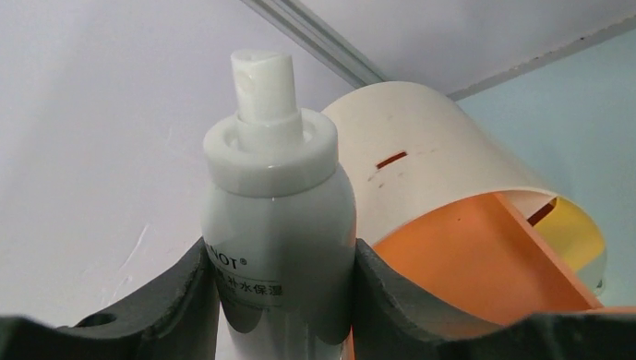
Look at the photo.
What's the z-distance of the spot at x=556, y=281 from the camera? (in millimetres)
~217 millimetres

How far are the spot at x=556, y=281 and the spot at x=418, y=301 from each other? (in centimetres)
~17.3 centimetres

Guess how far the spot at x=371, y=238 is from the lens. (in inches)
~9.5 inches

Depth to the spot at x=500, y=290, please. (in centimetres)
~24.7 centimetres

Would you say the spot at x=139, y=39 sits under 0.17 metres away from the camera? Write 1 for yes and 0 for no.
0

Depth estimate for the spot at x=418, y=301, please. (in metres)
~0.085 metres

